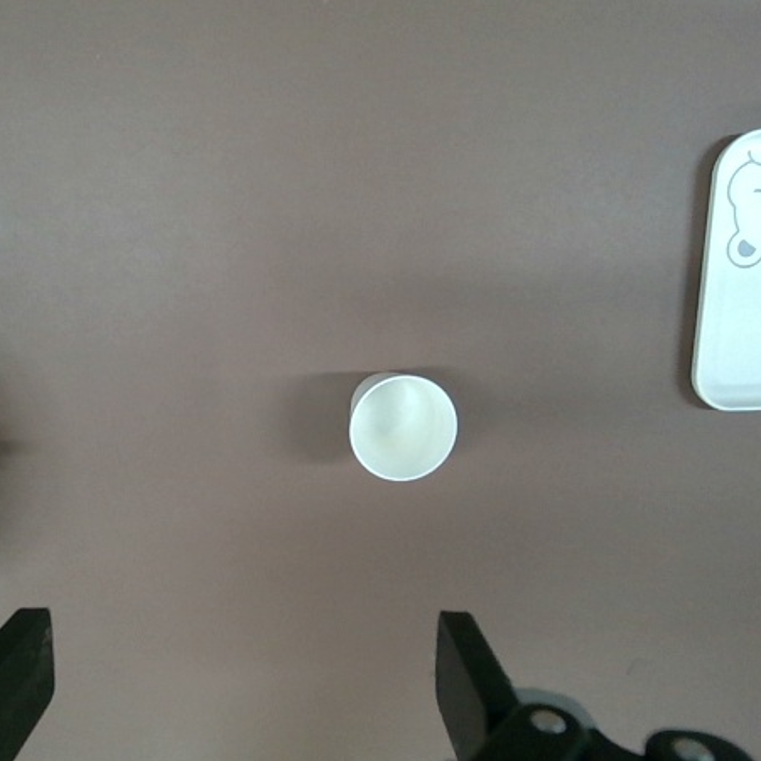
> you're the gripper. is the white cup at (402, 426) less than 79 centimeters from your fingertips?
Yes.
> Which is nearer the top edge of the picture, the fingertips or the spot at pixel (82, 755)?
The fingertips.
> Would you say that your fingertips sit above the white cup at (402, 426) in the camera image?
No.
